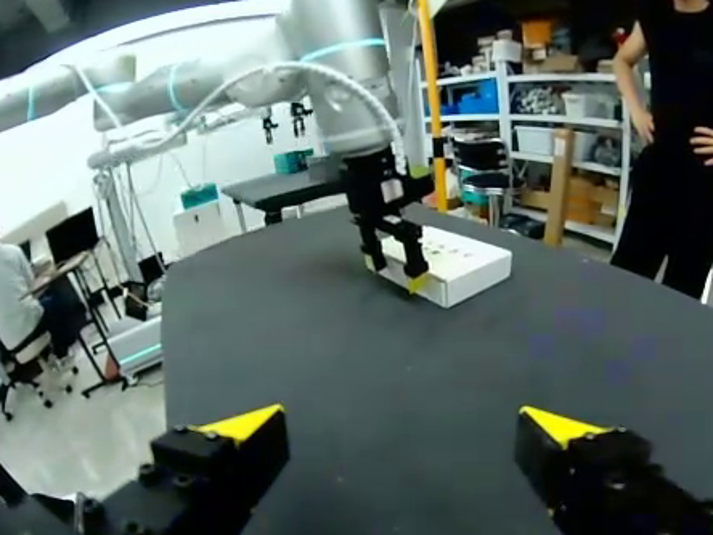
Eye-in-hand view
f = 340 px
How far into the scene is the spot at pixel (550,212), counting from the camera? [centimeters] Maybe 224.7 cm.
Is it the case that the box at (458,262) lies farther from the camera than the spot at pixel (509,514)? Yep.
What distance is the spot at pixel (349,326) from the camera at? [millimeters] Maybe 436 mm.
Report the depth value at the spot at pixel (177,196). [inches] That's 114.7 in.
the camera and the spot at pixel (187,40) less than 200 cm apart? Nope.
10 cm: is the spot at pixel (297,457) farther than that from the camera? Yep.
